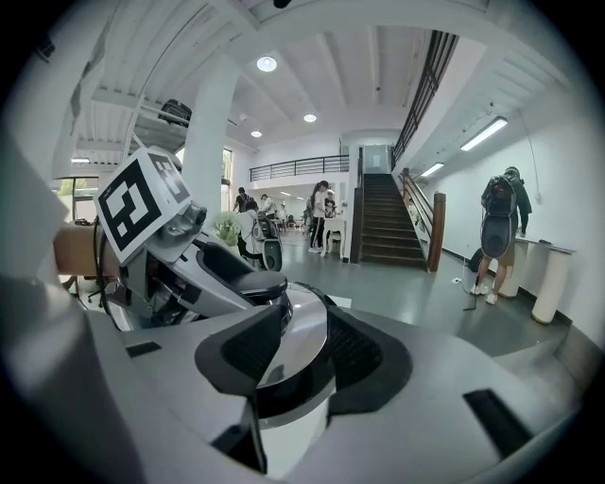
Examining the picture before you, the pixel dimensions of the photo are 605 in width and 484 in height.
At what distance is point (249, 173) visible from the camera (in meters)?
6.865

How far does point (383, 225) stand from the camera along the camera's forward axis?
292.4cm

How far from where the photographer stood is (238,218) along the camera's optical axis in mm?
491

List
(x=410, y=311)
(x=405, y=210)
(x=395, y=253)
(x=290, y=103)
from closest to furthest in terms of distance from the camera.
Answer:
(x=410, y=311), (x=395, y=253), (x=405, y=210), (x=290, y=103)

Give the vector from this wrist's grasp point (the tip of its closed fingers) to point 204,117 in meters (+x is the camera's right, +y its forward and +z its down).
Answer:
(-0.761, 0.672, -0.973)

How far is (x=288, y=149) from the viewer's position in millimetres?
6377

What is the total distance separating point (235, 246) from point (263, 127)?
7883mm

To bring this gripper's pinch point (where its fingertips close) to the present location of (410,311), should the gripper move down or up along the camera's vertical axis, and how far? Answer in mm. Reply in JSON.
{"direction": "down", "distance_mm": 643}

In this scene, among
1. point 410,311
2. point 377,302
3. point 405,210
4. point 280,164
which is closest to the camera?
point 410,311

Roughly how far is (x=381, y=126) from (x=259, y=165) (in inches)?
241.20

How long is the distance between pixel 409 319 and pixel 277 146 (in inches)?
312.92

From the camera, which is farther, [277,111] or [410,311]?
[277,111]

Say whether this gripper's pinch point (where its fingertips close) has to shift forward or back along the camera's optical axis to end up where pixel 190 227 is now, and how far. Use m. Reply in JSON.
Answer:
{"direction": "forward", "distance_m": 0.022}

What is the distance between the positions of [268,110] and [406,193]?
6199 mm

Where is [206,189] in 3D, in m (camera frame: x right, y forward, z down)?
(-0.726, 0.920, -0.352)

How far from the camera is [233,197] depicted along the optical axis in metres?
6.288

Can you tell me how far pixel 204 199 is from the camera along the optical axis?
92.0 cm

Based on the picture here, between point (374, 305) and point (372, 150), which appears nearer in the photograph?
point (374, 305)

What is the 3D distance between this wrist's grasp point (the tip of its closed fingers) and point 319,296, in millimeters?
133

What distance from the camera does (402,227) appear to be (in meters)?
2.753

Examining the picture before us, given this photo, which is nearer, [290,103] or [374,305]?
[374,305]

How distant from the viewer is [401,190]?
3.884m

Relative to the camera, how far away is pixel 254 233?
5.546 feet

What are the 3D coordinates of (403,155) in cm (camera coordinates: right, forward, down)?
(283.5, 329.6, -232.5)

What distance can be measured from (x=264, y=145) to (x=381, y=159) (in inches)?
229.68

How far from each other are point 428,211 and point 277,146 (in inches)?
272.88

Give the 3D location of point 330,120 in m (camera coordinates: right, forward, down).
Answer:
(1.191, 5.396, -5.267)
